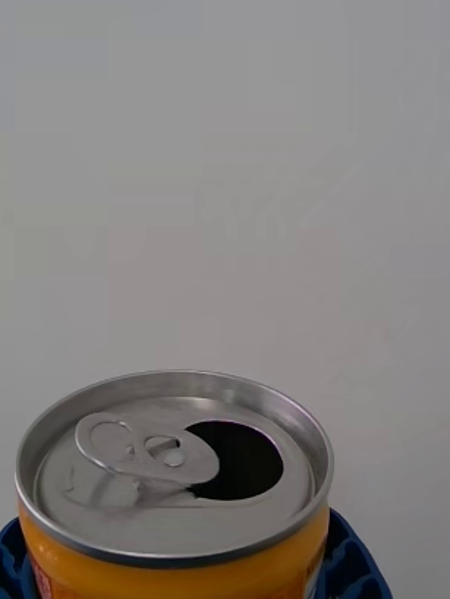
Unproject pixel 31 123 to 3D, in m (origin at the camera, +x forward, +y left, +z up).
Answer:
(0.210, 0.072, 0.065)

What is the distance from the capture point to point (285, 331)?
0.194 meters

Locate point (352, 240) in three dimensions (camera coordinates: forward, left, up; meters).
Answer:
(0.171, -0.036, 0.017)

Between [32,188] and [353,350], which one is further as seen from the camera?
[32,188]

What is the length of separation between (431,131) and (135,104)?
3.57 inches

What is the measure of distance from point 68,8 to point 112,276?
0.304 feet

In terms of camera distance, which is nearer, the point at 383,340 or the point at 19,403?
the point at 383,340

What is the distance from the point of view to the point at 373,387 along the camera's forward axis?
0.186 m

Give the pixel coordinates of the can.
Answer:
(173, 538)

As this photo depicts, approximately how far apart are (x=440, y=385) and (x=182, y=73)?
0.397 ft

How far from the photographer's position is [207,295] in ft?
0.665

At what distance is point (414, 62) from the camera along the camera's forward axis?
147 millimetres

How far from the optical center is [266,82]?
16.5cm

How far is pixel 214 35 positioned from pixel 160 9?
0.064 ft

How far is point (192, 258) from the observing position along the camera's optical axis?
200 mm

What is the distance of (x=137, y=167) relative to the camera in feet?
0.642

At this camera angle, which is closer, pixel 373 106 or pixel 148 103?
pixel 373 106

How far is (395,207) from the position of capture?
162 mm
